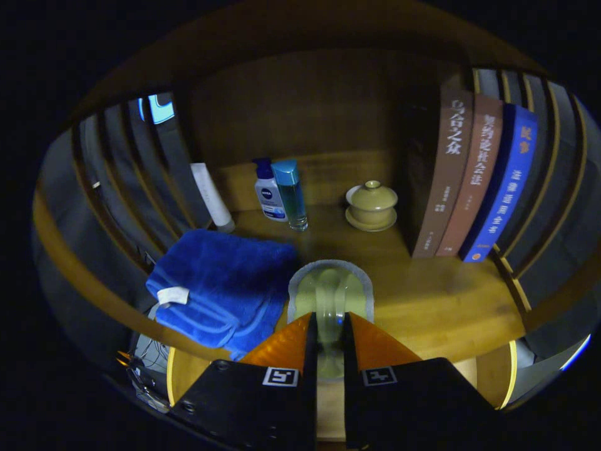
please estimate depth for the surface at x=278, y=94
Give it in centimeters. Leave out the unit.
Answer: 26.9
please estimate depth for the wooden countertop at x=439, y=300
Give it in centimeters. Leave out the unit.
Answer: 19.5
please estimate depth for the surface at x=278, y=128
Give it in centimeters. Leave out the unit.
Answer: 31.4
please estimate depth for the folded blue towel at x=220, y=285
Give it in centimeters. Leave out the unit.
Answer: 21.0
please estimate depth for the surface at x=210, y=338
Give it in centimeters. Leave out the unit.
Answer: 18.9
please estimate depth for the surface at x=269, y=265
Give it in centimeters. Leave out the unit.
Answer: 23.9
